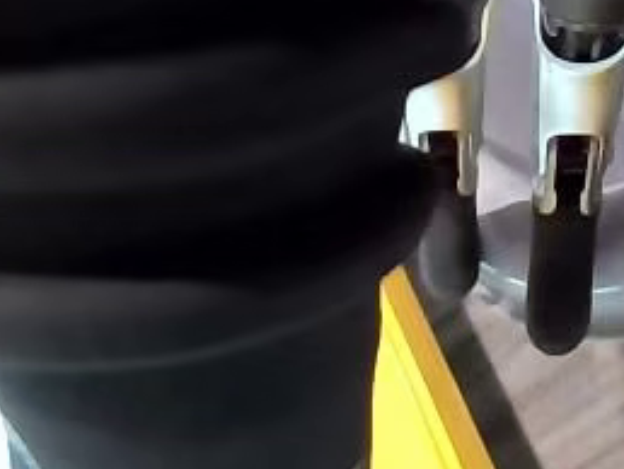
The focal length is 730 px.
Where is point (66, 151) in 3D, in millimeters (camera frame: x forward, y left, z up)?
(53, 15, 5)

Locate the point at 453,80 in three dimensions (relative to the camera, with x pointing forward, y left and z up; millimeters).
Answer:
(125, -24, 25)

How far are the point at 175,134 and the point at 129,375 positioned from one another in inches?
0.79

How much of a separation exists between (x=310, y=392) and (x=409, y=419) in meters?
0.461

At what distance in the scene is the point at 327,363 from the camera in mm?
64

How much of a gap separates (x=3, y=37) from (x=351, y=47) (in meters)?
0.022

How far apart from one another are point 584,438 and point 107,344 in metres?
0.653

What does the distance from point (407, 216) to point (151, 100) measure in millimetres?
23

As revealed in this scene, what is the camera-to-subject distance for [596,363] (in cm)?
64.1

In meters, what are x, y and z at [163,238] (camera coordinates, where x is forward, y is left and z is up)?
(0.056, 0.010, 0.000)

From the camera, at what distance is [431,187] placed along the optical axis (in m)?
0.068

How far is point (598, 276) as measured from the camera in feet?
0.453

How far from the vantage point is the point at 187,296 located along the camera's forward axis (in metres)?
0.056

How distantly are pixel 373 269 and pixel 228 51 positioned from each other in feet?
0.065

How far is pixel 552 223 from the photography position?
131mm

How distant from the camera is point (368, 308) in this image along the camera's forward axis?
6.6cm

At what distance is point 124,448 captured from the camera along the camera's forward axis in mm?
64

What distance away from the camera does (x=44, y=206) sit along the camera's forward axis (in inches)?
2.18
